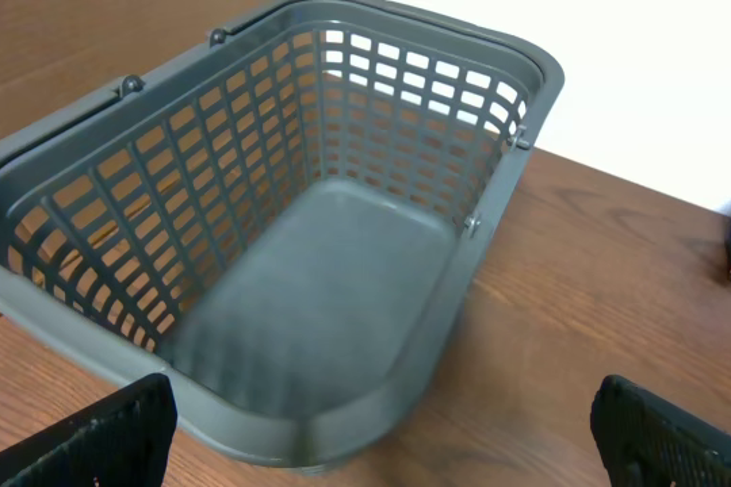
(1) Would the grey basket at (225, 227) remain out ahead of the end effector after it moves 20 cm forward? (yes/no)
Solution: yes
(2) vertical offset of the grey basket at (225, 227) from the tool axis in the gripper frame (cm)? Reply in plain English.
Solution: For the arm to point straight at the grey basket at (225, 227), its up/down shift in the gripper's own frame is 13.2 cm down.
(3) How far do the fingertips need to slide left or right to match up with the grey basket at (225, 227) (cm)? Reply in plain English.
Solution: The off-center distance of the grey basket at (225, 227) from the gripper centerline is 17.8 cm left.
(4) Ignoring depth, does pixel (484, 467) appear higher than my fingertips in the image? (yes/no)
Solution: No.
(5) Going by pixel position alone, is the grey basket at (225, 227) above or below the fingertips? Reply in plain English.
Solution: The grey basket at (225, 227) appears above the fingertips in the 2D image.
